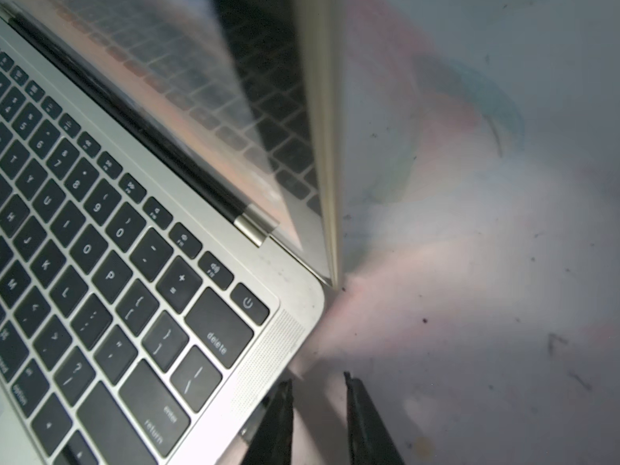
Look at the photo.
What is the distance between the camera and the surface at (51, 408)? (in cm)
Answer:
I'd estimate 11.3 centimetres.
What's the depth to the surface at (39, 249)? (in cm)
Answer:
It's 13.1 centimetres away.
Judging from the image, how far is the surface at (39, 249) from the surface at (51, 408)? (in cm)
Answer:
It's about 6.8 centimetres.
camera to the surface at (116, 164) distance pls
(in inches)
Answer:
It's roughly 5.1 inches from the lens.
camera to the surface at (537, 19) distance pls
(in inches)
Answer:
It's roughly 4.3 inches from the lens.
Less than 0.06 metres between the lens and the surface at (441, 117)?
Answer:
No
